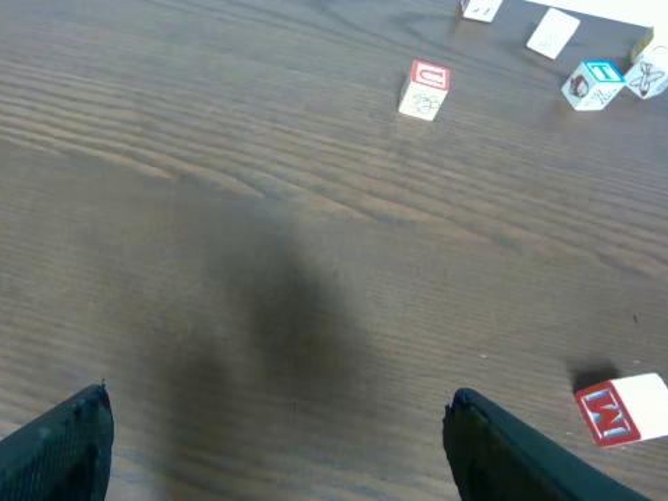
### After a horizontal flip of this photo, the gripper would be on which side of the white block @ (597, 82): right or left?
right

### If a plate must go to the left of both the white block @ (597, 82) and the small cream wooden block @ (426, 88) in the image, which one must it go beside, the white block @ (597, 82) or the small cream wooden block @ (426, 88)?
the small cream wooden block

